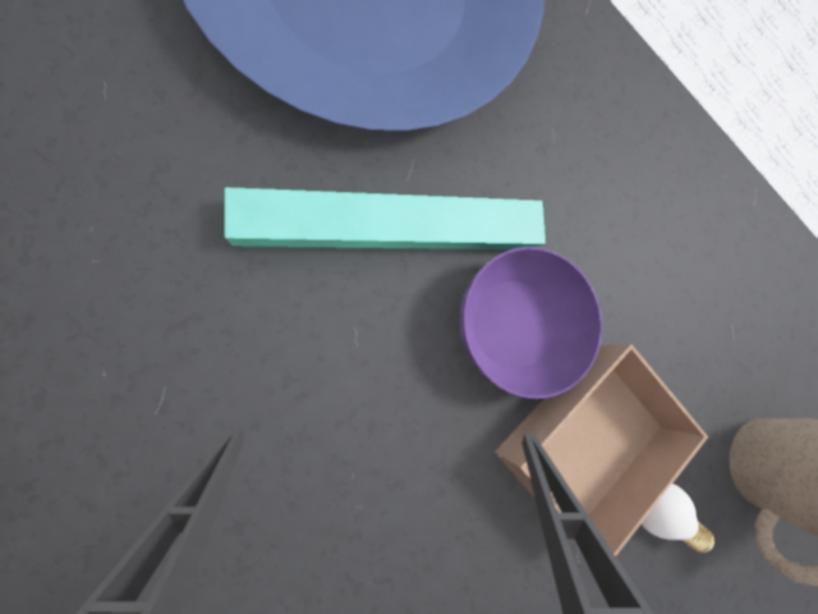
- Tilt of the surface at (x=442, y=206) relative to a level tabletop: 0°
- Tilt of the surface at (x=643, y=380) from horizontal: 90°
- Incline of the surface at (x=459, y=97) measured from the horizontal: 25°
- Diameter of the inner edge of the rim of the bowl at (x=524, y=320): 4 inches
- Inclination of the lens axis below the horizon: 76°
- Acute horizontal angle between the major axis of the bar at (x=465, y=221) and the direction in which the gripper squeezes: 3°
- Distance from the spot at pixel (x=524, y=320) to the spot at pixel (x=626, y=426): 4 inches
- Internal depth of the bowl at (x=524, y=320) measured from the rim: 1 inch
